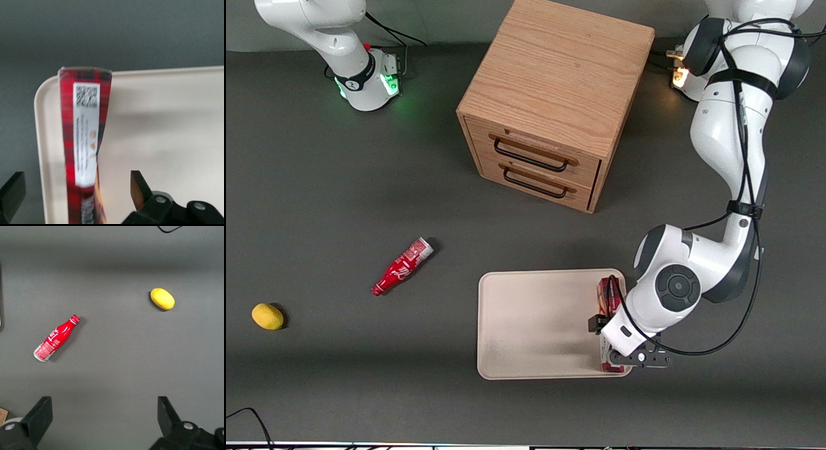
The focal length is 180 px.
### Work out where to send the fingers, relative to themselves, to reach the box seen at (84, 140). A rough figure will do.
right by 0.01m, up by 0.04m, back by 0.03m

